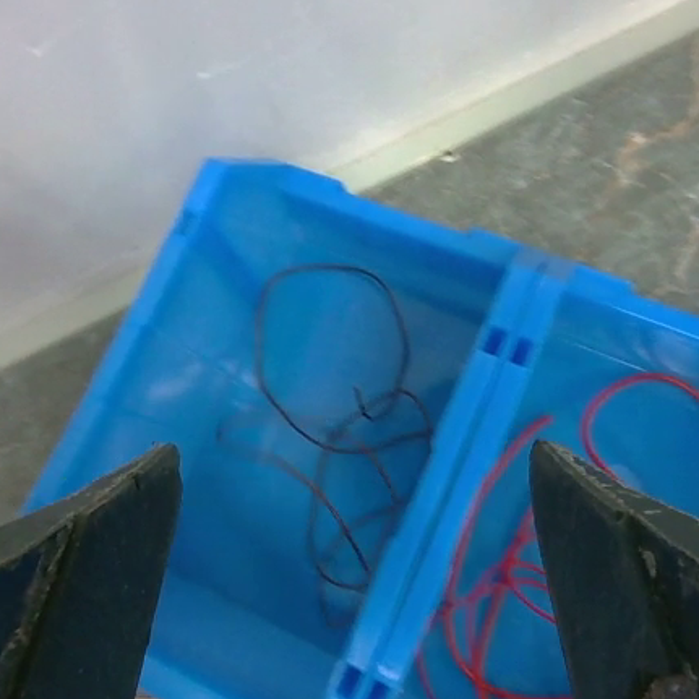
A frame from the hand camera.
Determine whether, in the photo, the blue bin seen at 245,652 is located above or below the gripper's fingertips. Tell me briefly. The blue bin seen at 245,652 appears below the gripper's fingertips in the photo.
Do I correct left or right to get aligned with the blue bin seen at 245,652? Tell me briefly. Left, judging by the image.
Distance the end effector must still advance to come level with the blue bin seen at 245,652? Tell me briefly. Roughly 0.3 inches ahead of the tips.
